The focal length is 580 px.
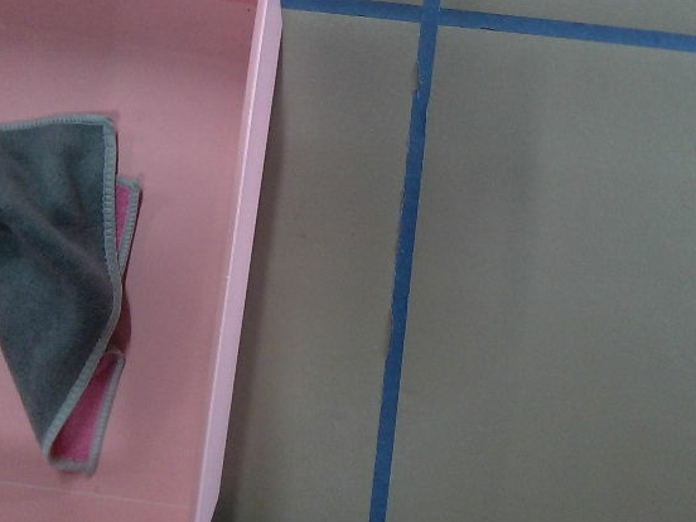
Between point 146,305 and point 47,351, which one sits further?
point 146,305

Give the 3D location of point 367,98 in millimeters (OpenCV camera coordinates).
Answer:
(12, -98, 348)

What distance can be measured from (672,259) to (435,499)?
0.207 meters

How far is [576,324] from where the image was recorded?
355 millimetres

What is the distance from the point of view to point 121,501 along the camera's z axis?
0.358 m

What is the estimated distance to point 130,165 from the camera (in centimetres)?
35.0

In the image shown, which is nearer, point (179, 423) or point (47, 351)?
point (47, 351)

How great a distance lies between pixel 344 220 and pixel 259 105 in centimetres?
9.9

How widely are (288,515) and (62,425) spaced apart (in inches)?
5.56

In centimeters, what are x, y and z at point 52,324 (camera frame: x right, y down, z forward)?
(-16.4, 3.5, 32.8)

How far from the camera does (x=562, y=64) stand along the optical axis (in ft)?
1.139

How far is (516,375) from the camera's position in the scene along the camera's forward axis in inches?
14.04

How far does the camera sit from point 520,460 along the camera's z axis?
1.178 ft

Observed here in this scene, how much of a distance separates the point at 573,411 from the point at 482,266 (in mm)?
105

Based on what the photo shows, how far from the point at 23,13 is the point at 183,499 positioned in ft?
1.005

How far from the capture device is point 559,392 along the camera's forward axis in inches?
14.06

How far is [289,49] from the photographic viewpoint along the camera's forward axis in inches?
13.64

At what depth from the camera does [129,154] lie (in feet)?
1.146

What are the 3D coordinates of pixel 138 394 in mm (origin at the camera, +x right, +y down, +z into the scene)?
(-126, 80, 356)
